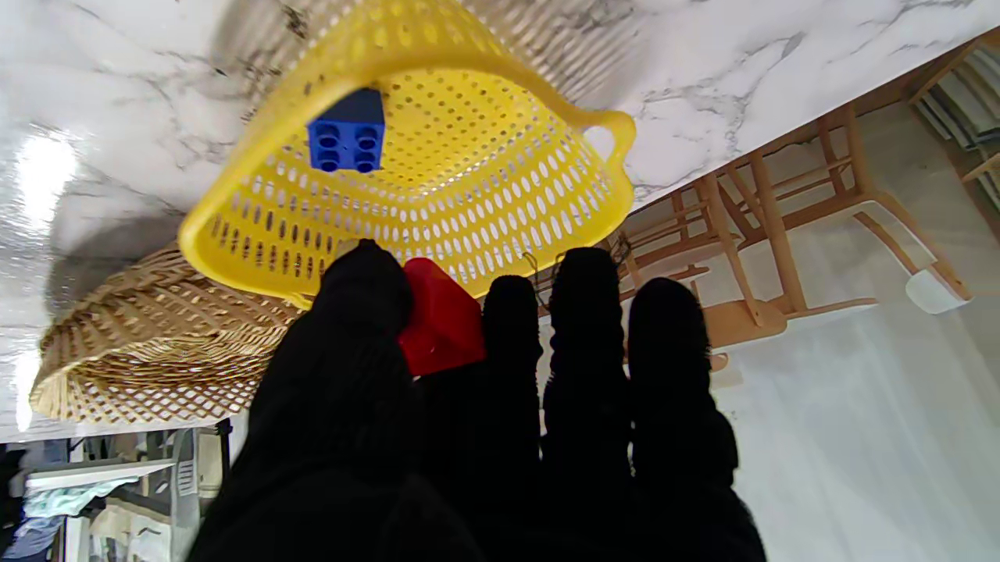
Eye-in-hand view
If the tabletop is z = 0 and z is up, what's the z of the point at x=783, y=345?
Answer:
0.116 m
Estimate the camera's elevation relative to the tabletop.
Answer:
0.160 m
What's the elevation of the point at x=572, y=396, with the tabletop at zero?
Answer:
0.151 m
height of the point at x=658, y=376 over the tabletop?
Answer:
0.152 m
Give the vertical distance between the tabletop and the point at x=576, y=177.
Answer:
0.039 m
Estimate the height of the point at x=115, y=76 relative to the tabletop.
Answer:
0.000 m
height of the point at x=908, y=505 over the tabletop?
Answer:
0.298 m
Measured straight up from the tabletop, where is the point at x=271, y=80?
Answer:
0.000 m
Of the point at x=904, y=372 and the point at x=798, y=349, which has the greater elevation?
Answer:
the point at x=904, y=372
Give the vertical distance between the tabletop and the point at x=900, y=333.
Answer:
0.135 m
